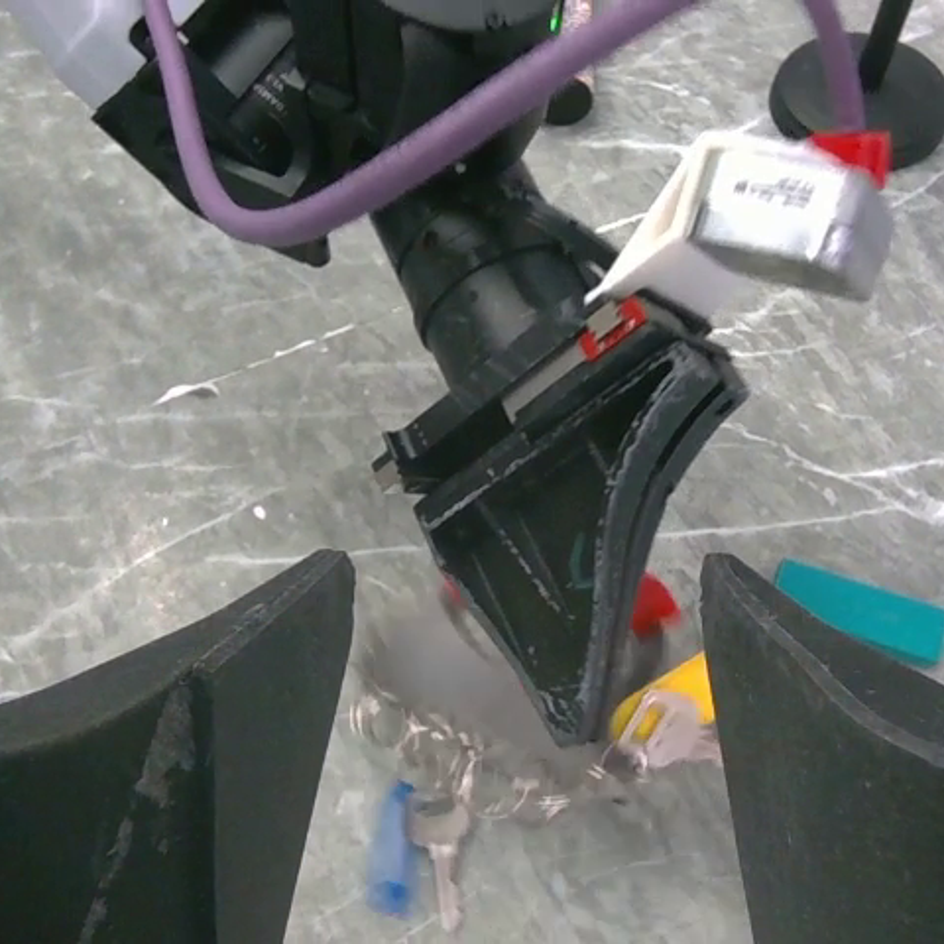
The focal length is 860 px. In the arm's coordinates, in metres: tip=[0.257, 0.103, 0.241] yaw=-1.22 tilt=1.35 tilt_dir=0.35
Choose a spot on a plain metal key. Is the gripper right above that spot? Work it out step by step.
Plain metal key: at (437, 826)
Where the gripper would land: (538, 718)
Gap right in the picture ≈ -0.044 m
Gap up in the picture ≈ -0.022 m
Picture right, in the arm's axes = (cos(yaw), sin(yaw)) = (cos(-1.22), sin(-1.22)) = (0.344, -0.939)
Picture up, in the arm's axes = (-sin(yaw), cos(yaw)) = (0.939, 0.344)
Move = gap right × picture right + gap up × picture up = -0.044 × (0.344, -0.939) + (-0.022) × (0.939, 0.344) = (-0.036, 0.034) m
Goal = tip + move = (0.257, 0.103) + (-0.036, 0.034) = (0.221, 0.137) m
Length of the move = √((-0.036)² + 0.034²) = 0.050 m
Lined up (within 0.02 m)? 0.050 ≥ 0.02, so no
